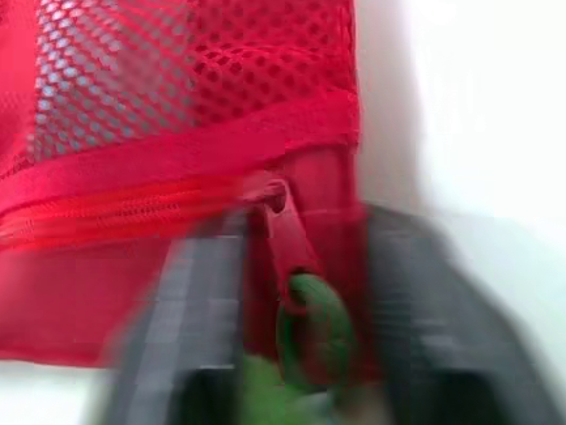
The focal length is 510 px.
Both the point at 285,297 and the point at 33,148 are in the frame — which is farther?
the point at 33,148

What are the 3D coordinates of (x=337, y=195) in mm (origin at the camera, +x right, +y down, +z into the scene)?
(9, -3, 91)

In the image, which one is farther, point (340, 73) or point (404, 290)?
point (340, 73)

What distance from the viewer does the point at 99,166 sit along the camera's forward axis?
0.117 m

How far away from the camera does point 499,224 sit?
0.090 metres

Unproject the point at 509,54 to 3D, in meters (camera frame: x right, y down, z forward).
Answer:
(0.043, -0.030, 0.099)

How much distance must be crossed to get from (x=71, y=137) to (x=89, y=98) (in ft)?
0.035

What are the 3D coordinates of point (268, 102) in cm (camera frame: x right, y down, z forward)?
(-0.3, -2.2, 10.3)

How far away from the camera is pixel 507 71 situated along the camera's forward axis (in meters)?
0.098

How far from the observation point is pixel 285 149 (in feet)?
0.323

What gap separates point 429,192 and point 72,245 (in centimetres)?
8.0

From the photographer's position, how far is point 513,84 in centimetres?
9.7

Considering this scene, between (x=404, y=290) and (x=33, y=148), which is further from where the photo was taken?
(x=33, y=148)

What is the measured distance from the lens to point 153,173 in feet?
0.363

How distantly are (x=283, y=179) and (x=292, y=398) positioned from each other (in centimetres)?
3.8

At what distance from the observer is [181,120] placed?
110mm

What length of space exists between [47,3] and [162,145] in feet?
0.190

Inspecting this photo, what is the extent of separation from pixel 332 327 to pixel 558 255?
38mm

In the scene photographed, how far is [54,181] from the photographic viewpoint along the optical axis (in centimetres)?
12.1

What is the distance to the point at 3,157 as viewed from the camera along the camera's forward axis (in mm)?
136
